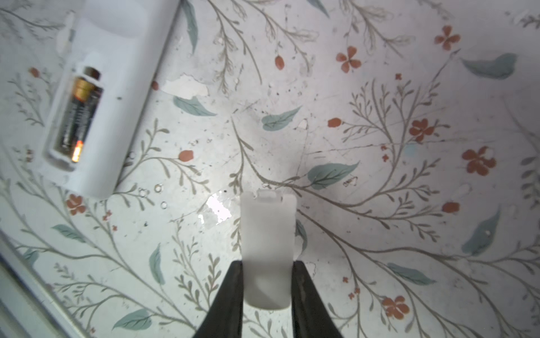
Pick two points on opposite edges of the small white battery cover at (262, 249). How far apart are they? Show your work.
Actual size ≈ 2.4 cm
Edge pixels: (241, 249), (293, 249)
Apparent size = 293 − 241 = 52 px
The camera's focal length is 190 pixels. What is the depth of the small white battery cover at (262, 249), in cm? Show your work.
Distance = focal length × actual size ÷ apparent size = 190 × 2.4 ÷ 52 = 8.8 cm
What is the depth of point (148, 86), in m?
0.125
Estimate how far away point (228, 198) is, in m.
0.128
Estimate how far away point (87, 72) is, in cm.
11.5
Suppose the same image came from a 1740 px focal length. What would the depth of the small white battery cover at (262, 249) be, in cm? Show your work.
Distance = focal length × actual size ÷ apparent size = 1740 × 2.4 ÷ 52 = 80.3 cm
